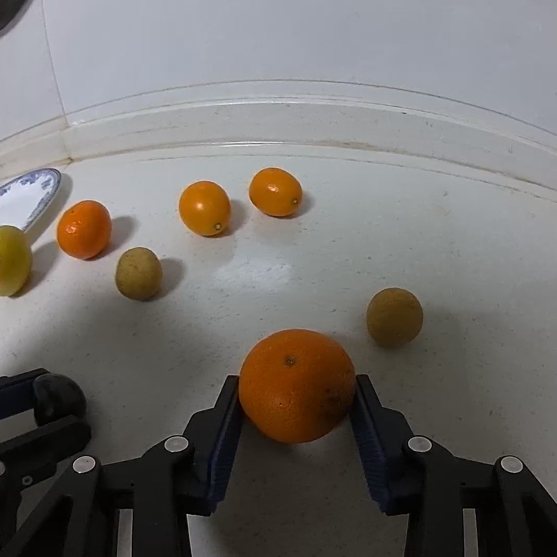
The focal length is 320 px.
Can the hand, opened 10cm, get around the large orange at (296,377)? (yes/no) Yes
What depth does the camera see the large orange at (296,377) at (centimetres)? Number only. 9.5
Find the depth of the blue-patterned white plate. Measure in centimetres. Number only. 24.7
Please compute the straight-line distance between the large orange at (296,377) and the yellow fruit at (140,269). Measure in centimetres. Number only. 9.9
